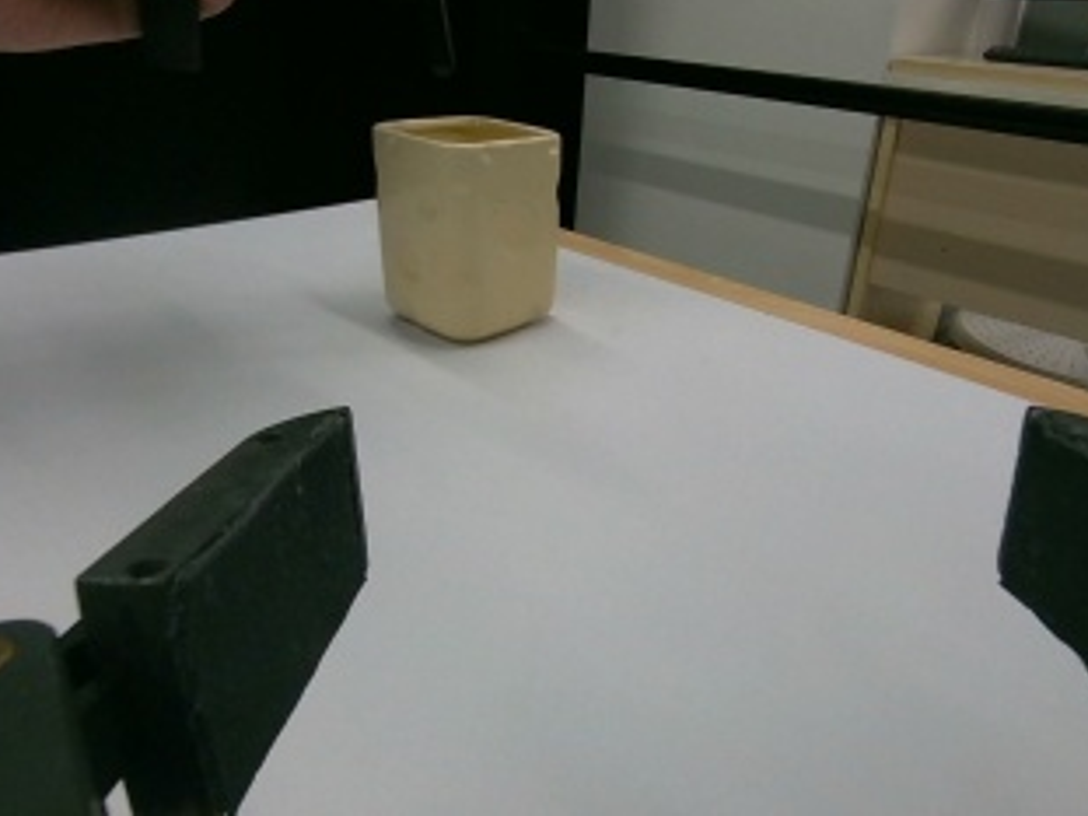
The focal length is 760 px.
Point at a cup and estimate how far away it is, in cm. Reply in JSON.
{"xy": [467, 166], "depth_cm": 37.6}
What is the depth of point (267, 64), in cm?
110.5
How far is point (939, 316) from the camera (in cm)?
204.9
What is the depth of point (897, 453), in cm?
35.2
